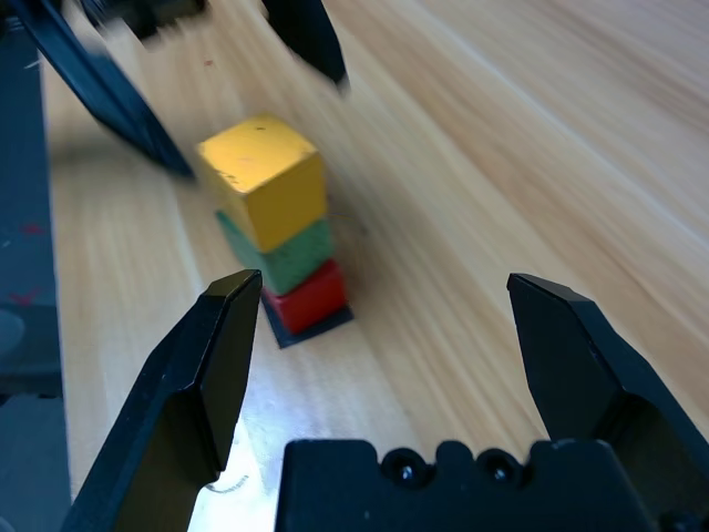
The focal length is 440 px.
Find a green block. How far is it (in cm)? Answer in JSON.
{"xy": [289, 265], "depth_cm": 22.4}
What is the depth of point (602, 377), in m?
0.08
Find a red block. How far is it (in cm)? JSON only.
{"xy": [318, 298], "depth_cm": 25.4}
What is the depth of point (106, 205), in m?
0.34
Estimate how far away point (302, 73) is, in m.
0.42
